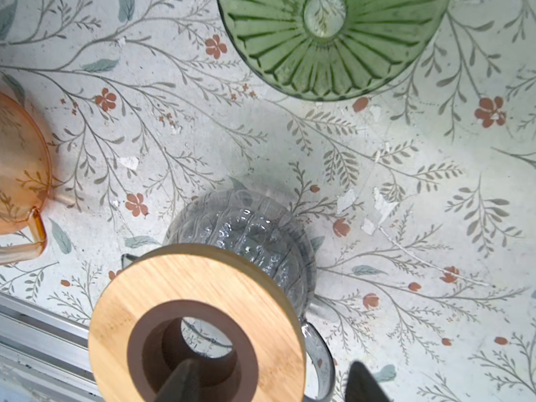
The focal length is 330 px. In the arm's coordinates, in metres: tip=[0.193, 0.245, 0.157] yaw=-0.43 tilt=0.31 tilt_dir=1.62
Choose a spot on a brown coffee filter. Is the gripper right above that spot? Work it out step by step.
Brown coffee filter: at (186, 280)
Where the gripper would land: (285, 300)
Error right in the image ≈ -0.040 m
Error up in the image ≈ 0.007 m
Image right, in the arm's axes = (cos(yaw), sin(yaw)) = (cos(-0.43), sin(-0.43)) = (0.909, -0.417)
Image up, in the arm's axes = (-sin(yaw), cos(yaw)) = (0.417, 0.909)
Move = error right × image right + error up × image up = -0.040 × (0.909, -0.417) + 0.007 × (0.417, 0.909) = (-0.033, 0.023) m
Target = tip + move = (0.193, 0.245) + (-0.033, 0.023) = (0.160, 0.268) m
Distance to move = √((-0.033)² + 0.023²) = 0.040 m
Lined up (within 0.02 m)? 0.040 ≥ 0.02, so no
